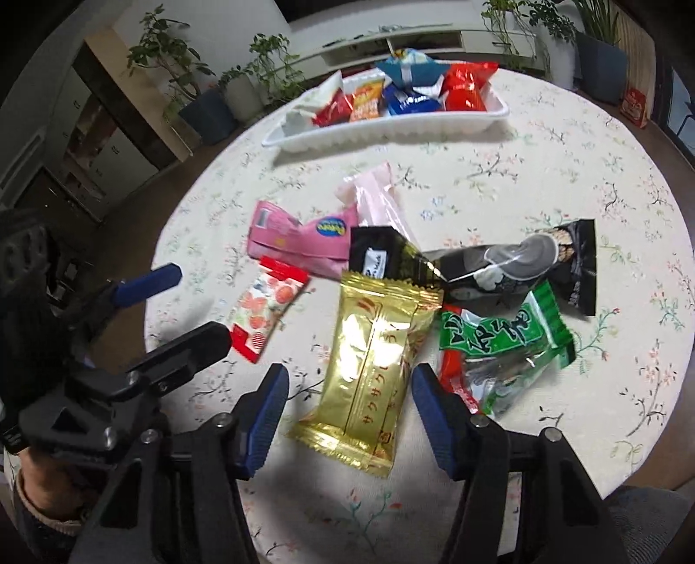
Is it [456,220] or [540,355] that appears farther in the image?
[456,220]

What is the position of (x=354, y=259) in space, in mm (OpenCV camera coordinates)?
(3, -21, 132)

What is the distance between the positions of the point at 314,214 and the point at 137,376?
0.559ft

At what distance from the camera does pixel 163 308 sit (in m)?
0.222

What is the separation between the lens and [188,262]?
0.793 feet

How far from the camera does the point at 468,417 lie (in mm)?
73

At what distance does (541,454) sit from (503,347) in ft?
0.152

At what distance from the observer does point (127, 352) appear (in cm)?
115.1

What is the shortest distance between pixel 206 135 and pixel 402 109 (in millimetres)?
2446

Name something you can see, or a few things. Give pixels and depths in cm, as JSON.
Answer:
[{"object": "black pack", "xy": [521, 265], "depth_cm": 9.6}, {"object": "gold pack", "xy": [374, 369], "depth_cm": 10.7}, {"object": "strawberry pack", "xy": [269, 308], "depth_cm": 16.2}, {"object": "small black-gold pack", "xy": [382, 256], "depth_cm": 12.5}, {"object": "green pack", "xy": [508, 352], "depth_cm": 8.9}]

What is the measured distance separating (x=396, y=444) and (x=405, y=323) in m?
0.055

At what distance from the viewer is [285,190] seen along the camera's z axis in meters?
0.237

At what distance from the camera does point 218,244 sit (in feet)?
0.772

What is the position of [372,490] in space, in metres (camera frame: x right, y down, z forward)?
(0.010, 0.084, 0.097)

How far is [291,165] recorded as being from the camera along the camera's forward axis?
259mm

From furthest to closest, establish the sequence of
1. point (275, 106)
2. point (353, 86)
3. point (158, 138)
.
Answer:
point (158, 138)
point (275, 106)
point (353, 86)

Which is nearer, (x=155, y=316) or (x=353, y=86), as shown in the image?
(x=155, y=316)

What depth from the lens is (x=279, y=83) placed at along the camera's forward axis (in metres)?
1.377
